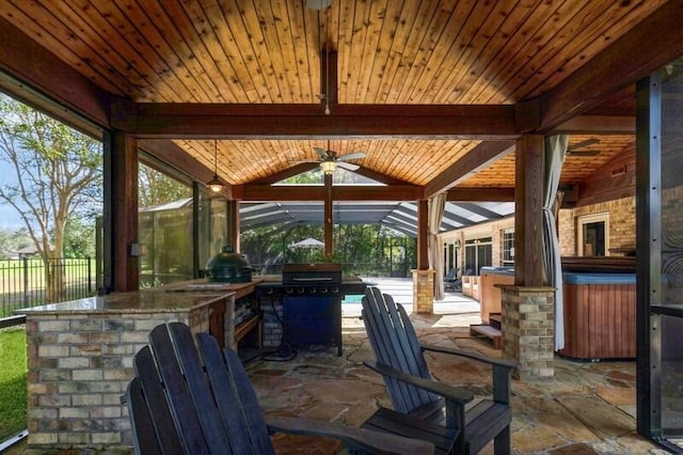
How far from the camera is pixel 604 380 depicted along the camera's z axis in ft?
12.2

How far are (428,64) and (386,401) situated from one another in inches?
119

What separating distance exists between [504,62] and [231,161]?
4466 mm

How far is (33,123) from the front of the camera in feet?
8.77

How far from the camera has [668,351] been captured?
2537 millimetres

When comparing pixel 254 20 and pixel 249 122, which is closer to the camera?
pixel 254 20

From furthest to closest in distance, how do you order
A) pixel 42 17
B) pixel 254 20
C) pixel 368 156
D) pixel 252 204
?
pixel 252 204, pixel 368 156, pixel 254 20, pixel 42 17

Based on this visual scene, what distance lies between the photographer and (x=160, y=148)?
14.7 feet

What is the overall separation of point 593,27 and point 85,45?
11.7 ft

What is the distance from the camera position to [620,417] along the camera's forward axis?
291 cm

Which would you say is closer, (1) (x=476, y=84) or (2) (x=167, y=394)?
(2) (x=167, y=394)

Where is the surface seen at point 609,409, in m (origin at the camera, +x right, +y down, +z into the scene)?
(2.18, 1.48, 3.05)

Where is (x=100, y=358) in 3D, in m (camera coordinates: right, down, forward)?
(-1.59, 0.86, 2.49)

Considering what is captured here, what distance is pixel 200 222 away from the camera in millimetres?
6047

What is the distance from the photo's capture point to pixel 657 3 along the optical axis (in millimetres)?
2314

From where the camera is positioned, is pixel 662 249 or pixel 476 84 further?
pixel 476 84

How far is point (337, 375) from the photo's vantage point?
388 centimetres

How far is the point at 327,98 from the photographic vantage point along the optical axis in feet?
11.8

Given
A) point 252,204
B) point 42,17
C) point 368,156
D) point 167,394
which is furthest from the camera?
point 252,204

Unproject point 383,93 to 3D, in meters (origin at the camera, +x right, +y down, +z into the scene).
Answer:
(0.46, -1.47, 4.13)

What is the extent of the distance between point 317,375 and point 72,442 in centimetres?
208

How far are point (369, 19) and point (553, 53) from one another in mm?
1475

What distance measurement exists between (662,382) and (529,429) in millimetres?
919
